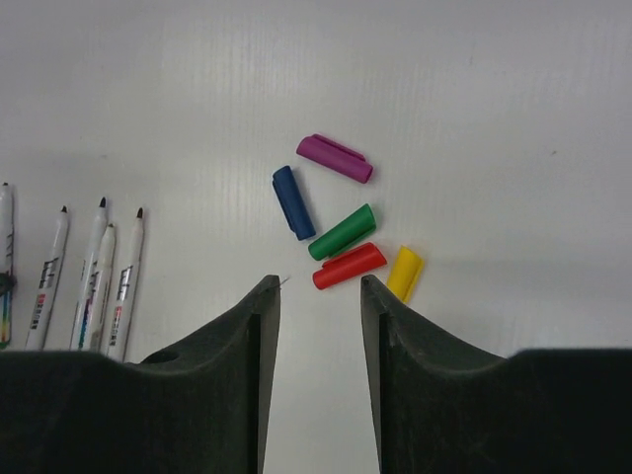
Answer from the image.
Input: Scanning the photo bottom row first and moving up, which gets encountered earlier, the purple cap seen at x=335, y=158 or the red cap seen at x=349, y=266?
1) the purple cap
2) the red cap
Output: 2
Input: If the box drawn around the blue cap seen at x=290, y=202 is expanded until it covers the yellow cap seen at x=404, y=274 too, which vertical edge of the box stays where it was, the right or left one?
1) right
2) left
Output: 2
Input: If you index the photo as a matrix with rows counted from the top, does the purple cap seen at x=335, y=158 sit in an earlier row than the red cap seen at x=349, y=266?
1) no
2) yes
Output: 2
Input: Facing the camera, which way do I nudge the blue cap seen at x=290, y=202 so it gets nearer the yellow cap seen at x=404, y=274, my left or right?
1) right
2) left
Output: 2
